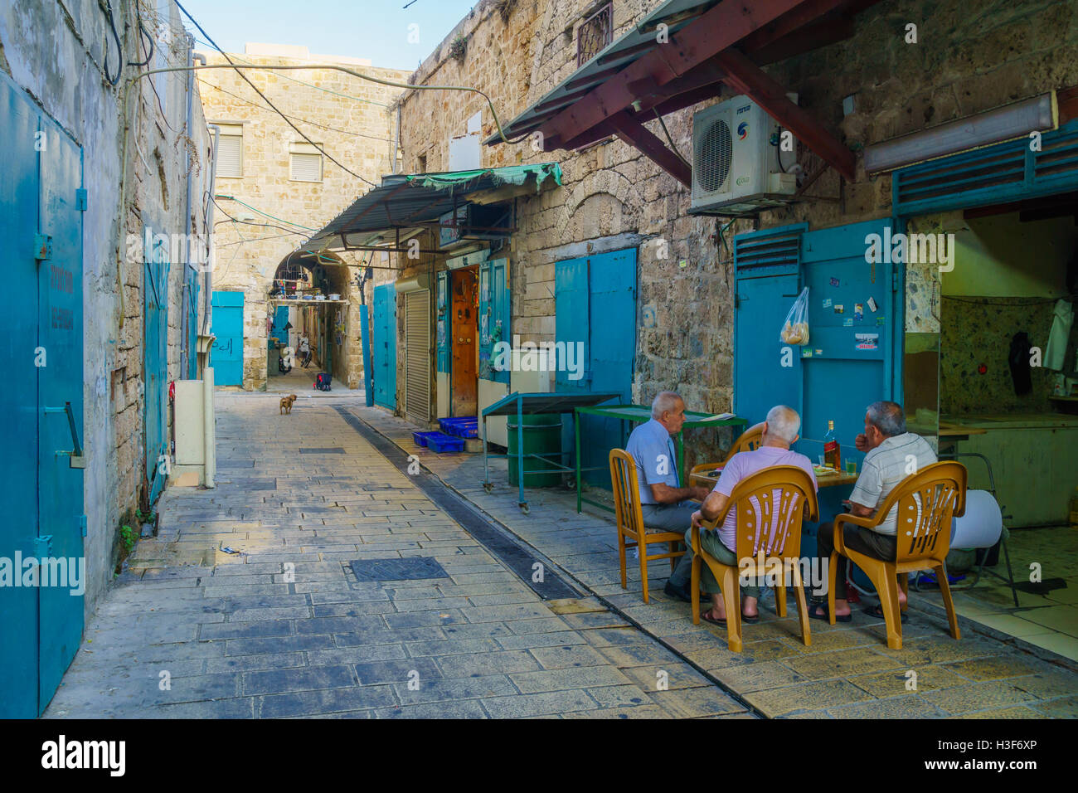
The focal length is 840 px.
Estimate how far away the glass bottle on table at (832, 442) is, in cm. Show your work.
Opposite edges: (831, 419), (832, 468)
Real size ≈ 31.2 cm
Size in the image = √((832 − 831)² + (468 − 419)²) = 49 px
Depth = focal length × real size / size in the image = 840 × 31.2 / 49 = 534.9 cm
